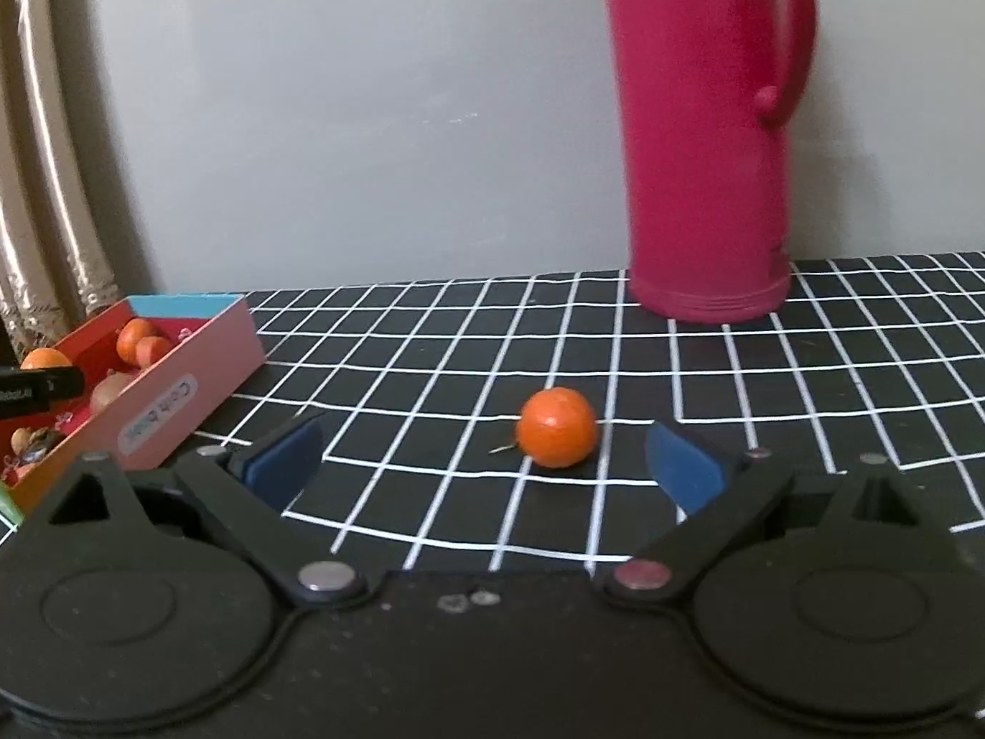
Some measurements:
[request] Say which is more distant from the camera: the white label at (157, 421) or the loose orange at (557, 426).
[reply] Between the white label at (157, 421) and the loose orange at (557, 426), the greater distance from the camera belongs to the white label.
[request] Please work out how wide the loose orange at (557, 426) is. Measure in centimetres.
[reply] The loose orange at (557, 426) has a width of 4.0 cm.
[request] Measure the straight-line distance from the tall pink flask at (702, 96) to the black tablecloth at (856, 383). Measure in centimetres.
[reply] From the tall pink flask at (702, 96) to the black tablecloth at (856, 383) it is 20.1 cm.
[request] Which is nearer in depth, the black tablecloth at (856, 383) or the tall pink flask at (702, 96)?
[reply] Of the black tablecloth at (856, 383) and the tall pink flask at (702, 96), nearest the camera position is the black tablecloth.
